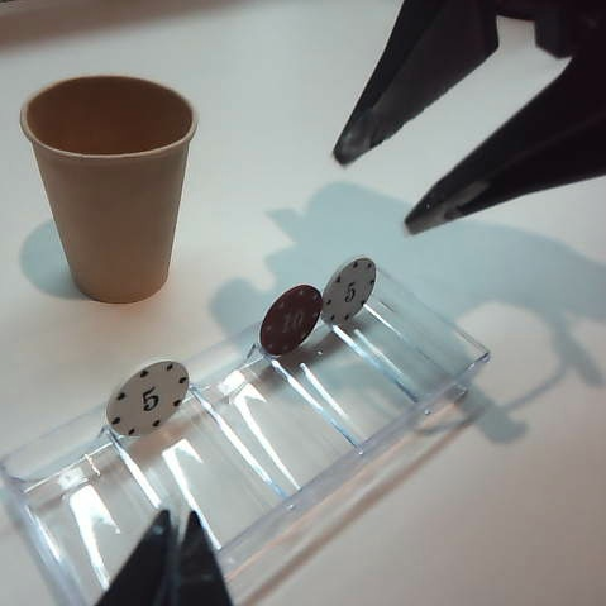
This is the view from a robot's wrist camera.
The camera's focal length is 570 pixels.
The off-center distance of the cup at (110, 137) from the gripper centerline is 2 in left.
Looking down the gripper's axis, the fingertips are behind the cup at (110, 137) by 9 in.
